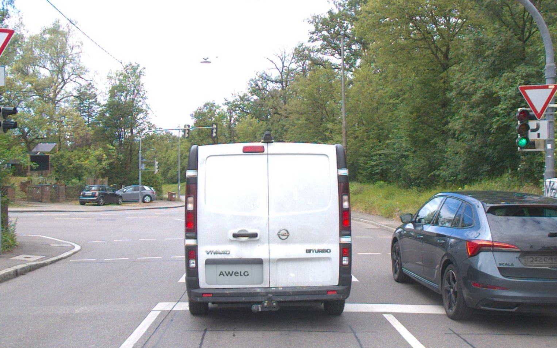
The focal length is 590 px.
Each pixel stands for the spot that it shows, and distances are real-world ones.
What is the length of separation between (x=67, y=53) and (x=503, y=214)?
59905mm

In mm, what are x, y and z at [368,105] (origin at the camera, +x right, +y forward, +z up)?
(6061, 39749, 4376)

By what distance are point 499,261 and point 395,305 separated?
185 centimetres

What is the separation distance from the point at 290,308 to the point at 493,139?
56.3 feet

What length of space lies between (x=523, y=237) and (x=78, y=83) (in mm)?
63383

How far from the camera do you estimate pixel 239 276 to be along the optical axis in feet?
20.0

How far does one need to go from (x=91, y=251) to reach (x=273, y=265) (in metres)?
9.36

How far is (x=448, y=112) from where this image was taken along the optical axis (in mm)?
29109

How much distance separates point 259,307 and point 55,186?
130 feet

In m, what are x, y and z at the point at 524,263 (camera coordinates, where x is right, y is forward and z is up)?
(2.52, 6.08, -0.88)

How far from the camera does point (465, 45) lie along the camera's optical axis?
22666 mm

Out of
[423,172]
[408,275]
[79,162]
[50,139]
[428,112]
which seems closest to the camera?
[408,275]

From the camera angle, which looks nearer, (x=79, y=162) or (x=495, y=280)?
(x=495, y=280)

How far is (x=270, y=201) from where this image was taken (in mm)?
6078

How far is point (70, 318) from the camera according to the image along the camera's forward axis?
688 centimetres

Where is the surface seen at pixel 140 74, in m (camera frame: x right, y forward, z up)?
(-14.79, 63.15, 10.15)

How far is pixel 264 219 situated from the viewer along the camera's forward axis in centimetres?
605

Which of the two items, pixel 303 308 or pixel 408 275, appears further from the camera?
pixel 408 275

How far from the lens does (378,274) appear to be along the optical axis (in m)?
10.1

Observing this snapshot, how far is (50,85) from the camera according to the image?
193 feet

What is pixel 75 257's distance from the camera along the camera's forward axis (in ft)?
42.0

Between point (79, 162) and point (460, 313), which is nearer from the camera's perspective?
point (460, 313)

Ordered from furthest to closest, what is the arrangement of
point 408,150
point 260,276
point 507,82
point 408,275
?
point 408,150, point 507,82, point 408,275, point 260,276
